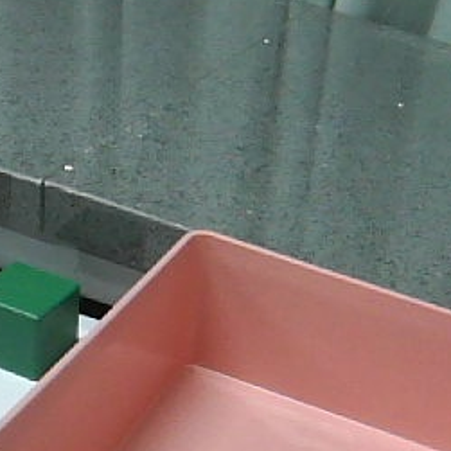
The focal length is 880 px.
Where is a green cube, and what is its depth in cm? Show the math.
Location: (26, 309)
Edges: (6, 368), (39, 269)
Size in pixels = sqrt((39 - 6)^2 + (368 - 269)^2) = 104 px
Real size ≈ 6.7 cm
Depth = focal length * real size / size in pixels = 880 * 6.7 / 104 = 56.7 cm
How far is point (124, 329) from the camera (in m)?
0.479
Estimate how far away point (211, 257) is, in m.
0.555
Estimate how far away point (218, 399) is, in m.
0.575
